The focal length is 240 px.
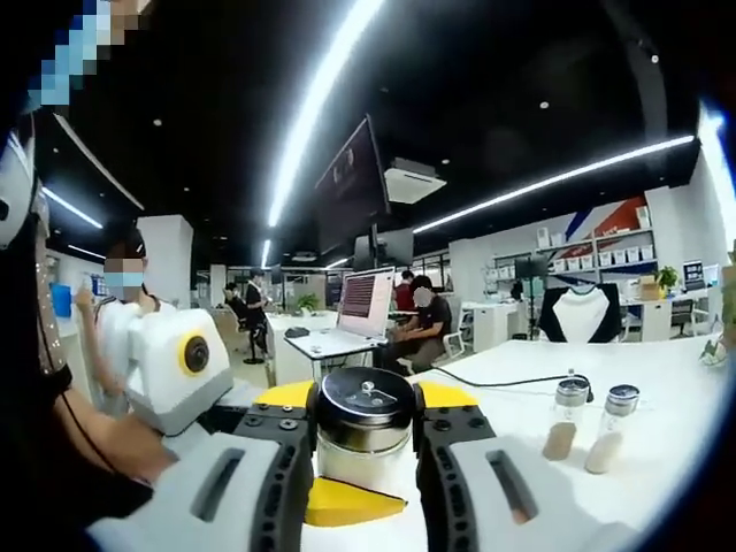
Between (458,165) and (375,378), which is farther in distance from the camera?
(458,165)

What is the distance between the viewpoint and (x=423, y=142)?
2.414 meters

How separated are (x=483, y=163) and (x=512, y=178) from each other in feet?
2.410

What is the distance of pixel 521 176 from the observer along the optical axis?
115.31 inches

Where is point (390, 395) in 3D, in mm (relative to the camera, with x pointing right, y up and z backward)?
(11, -52, -96)

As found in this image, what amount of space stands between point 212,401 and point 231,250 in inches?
231.39

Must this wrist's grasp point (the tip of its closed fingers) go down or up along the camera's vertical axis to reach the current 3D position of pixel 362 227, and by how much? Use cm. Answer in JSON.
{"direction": "up", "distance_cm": 20.7}

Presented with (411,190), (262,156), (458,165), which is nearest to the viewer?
(262,156)

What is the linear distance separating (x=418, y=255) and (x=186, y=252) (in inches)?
214.93

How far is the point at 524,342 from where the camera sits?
94.4 centimetres

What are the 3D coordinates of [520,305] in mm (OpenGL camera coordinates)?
(2532, -494, -3337)

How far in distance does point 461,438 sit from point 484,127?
2.864m

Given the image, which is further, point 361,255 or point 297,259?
point 297,259

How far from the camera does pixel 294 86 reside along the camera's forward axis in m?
1.516

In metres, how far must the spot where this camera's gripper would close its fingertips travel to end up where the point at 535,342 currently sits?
1.149

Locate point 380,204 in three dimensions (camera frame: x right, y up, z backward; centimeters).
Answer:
(4.3, 19.6, -65.1)

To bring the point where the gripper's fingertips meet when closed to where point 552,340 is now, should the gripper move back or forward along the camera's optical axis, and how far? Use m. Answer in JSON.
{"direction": "forward", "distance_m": 0.739}

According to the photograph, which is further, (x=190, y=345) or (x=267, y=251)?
(x=267, y=251)

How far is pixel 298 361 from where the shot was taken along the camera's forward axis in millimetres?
1971

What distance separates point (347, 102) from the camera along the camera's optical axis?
180.0 centimetres

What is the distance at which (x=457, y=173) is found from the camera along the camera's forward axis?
10.014 feet

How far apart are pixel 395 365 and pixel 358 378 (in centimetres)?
219.5

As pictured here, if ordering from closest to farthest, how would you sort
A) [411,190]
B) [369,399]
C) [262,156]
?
[369,399] < [262,156] < [411,190]

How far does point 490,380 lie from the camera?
1.916 ft

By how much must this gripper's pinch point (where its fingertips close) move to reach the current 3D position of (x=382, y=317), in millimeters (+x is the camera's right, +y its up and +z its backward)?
(45, -82, -636)

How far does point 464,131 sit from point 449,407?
9.305ft

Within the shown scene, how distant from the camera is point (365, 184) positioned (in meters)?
0.706
